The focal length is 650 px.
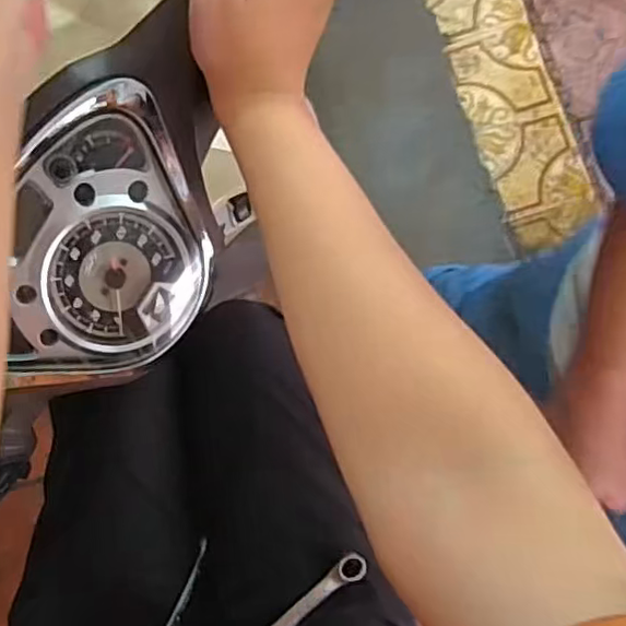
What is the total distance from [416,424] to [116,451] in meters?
0.32

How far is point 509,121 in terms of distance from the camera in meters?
1.59

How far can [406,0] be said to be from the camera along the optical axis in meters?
1.63

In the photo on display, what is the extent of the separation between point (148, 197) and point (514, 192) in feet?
4.21

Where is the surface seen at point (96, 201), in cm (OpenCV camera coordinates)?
(-13.1, -6.6, 38.0)

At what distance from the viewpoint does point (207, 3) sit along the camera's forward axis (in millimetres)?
327

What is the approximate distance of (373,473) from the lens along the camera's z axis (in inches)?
11.54

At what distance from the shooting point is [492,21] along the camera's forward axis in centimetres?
165.5

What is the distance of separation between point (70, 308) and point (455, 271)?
2.540 ft

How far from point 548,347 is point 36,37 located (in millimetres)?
503

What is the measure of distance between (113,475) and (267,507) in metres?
0.13

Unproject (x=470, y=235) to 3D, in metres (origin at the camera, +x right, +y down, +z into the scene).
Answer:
(0.315, -0.158, 1.593)

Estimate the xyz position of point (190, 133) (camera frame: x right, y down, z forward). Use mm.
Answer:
(-75, -102, 385)

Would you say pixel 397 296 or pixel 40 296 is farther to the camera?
pixel 40 296

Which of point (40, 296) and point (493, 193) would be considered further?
point (493, 193)

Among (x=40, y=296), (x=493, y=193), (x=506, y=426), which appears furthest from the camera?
(x=493, y=193)

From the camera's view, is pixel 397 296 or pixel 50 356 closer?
pixel 397 296

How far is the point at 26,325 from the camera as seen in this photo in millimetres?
383

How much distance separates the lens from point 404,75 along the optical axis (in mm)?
1683

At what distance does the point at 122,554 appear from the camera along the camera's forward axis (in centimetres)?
49.7

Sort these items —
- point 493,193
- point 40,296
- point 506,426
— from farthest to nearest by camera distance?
point 493,193 → point 40,296 → point 506,426

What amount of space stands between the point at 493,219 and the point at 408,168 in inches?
9.74

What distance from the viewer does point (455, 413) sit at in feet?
0.92
